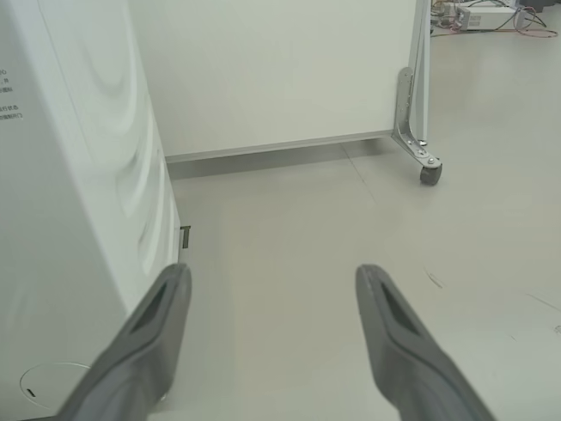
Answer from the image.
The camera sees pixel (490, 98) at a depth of 57.9 inches.
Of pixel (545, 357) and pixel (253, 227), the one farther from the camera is pixel (253, 227).
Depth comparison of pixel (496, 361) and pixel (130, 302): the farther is pixel (496, 361).
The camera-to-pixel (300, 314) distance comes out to 26.7 inches.
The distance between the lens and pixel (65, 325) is 16.3 inches.
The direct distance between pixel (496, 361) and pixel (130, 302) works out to 19.9 inches.
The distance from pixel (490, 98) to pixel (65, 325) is 58.2 inches.
